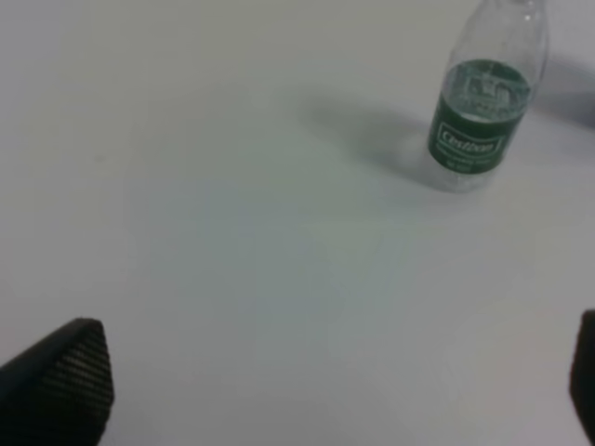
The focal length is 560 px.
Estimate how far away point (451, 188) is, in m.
0.423
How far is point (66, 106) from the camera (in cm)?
47.4
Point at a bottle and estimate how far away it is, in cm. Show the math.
Location: (498, 58)
Endpoints: (444, 81), (528, 104)
Apparent size = √((528 - 444)² + (104 - 81)²) = 87 px
Real size ≈ 5.3 cm
Distance from the camera = focal length · real size / apparent size = 560 · 5.3 / 87 = 34.1 cm
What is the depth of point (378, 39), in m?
0.539
